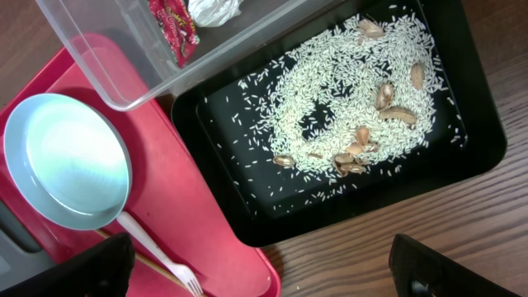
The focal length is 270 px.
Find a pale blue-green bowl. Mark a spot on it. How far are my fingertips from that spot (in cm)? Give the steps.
Where the fingertips would meet: at (260, 246), depth ≈ 9.5 cm
Pale blue-green bowl: at (64, 148), depth ≈ 35.5 cm
Forward = object depth − fingertip depth = 35.5 − 9.5 = 26.0 cm
Right of the fingertips ≈ -26.3 cm
Down from the fingertips ≈ -3.4 cm
Distance = √(forward² + right² + down²) = √(26.0² + (-26.3)² + (-3.4)²) = 37.1 cm
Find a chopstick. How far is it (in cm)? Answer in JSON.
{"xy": [140, 256], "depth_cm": 37.5}
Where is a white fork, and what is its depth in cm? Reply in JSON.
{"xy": [180, 271], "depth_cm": 36.8}
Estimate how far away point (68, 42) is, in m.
0.205
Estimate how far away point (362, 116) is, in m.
0.275
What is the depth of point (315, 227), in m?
0.287
